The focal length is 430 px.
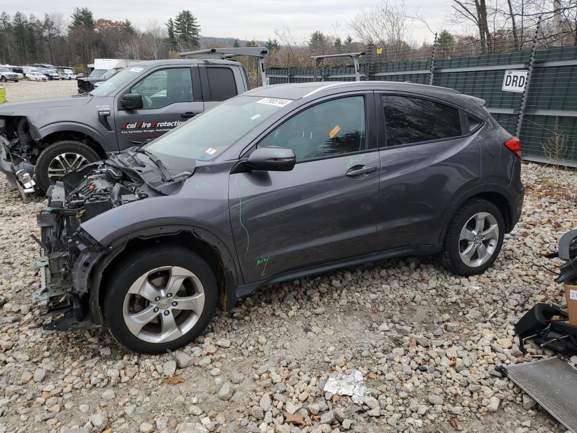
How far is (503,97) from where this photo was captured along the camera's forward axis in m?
9.95

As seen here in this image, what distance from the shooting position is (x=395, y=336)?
338cm

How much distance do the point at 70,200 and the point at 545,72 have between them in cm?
941

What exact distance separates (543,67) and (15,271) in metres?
9.90

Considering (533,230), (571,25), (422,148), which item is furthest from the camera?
(571,25)

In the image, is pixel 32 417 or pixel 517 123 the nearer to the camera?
pixel 32 417

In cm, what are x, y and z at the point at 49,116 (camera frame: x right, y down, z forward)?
(-331, -138, 603)

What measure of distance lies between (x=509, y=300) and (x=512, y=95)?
7.48m

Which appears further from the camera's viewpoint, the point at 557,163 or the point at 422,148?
the point at 557,163

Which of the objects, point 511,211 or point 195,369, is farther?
point 511,211

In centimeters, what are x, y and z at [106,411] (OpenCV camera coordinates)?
(-109, 117, 259)

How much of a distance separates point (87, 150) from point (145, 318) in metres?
4.17

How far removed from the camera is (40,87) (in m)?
41.0

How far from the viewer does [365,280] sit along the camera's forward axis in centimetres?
416

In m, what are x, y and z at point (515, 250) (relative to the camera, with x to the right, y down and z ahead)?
(2.55, 0.38, 4.85)

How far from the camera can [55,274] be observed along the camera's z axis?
115 inches

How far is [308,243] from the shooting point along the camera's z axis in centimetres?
333

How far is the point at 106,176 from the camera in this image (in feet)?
11.4

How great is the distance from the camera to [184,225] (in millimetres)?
2866

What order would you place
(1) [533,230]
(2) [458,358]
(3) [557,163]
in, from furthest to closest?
1. (3) [557,163]
2. (1) [533,230]
3. (2) [458,358]

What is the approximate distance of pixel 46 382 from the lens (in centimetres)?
280

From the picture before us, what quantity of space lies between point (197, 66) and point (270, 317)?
15.8 ft

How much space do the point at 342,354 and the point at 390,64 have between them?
12.0 meters
